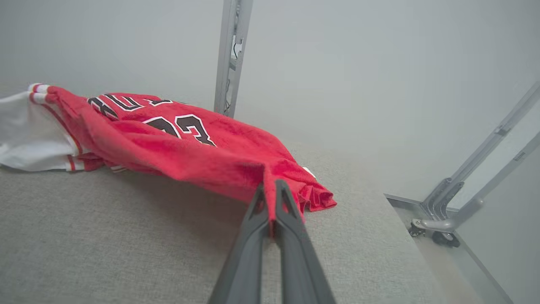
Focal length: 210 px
Which object, the spot at pixel (x=450, y=120) or the spot at pixel (x=137, y=288), has more distance to the camera? -> the spot at pixel (x=450, y=120)
Say how far the spot at pixel (x=155, y=182) is from the spot at pixel (x=137, y=288). Give it in centimeters. -> around 11.8 cm
Range to the spot at pixel (x=259, y=114)? Give it in centimeters. -> around 71.6 cm
i need the depth for the spot at pixel (x=499, y=260)
Give it in centimeters. -> around 60.5 cm
am i right that the spot at pixel (x=355, y=20) is further from camera than the spot at pixel (x=351, y=283)
(yes/no) -> yes
Checking: how far is the spot at pixel (x=155, y=182) from my camera right now? Give it in centimeters. -> around 24.4 cm
